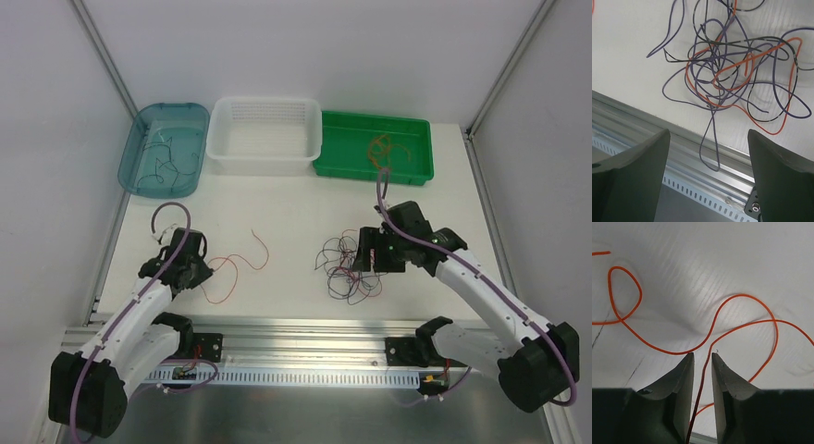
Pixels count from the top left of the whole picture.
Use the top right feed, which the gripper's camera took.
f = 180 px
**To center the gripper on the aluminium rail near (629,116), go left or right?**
Left.

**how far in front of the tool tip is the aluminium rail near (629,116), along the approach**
13.6 cm.

